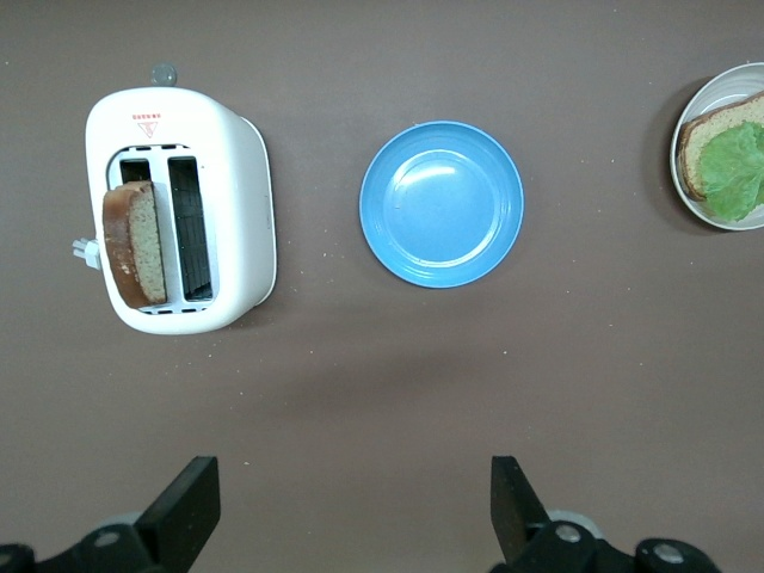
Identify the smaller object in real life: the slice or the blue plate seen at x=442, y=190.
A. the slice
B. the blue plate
A. the slice
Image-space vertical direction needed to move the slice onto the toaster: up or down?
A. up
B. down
A. up
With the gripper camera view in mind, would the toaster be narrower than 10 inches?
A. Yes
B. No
A. Yes
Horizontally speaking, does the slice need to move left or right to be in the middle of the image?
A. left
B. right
B. right
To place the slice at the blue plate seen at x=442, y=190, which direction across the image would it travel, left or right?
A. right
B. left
A. right
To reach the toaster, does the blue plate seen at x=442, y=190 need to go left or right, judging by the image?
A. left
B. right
A. left
